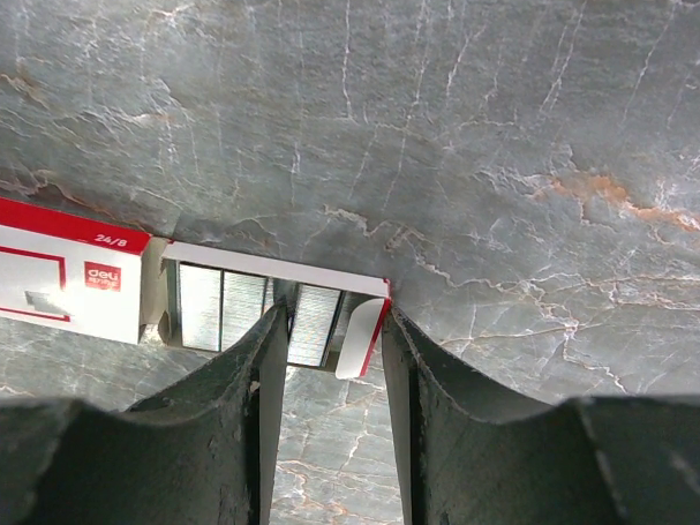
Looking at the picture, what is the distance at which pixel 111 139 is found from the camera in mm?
114

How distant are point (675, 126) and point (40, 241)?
0.167 metres

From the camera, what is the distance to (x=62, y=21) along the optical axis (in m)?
0.097

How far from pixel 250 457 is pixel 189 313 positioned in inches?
2.46

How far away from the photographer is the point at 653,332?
0.514 feet

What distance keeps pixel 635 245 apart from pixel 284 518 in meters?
0.225

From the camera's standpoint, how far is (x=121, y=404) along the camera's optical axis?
0.609 feet

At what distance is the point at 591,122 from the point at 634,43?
1.9 centimetres

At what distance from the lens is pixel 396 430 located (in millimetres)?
128

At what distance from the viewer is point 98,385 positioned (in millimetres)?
178

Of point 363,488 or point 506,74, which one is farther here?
point 363,488

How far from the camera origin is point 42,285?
12.8 centimetres

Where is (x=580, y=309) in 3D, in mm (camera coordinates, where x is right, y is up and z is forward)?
(77, -16, 150)

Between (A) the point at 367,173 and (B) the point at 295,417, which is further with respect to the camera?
(B) the point at 295,417

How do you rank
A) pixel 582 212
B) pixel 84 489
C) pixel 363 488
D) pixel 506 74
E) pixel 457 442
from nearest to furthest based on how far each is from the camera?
pixel 84 489 → pixel 457 442 → pixel 506 74 → pixel 582 212 → pixel 363 488

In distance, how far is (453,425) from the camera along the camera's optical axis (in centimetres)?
6.7

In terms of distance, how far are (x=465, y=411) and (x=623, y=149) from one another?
0.089m

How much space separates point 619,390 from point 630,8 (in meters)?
0.139

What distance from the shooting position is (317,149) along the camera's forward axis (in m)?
0.116

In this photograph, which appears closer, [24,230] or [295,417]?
[24,230]

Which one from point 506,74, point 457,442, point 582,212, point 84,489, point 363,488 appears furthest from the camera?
point 363,488

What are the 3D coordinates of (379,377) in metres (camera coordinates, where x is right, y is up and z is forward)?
(0.011, -0.044, 0.173)

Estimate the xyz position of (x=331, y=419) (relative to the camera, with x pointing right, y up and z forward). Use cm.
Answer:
(-0.8, -6.6, 19.0)
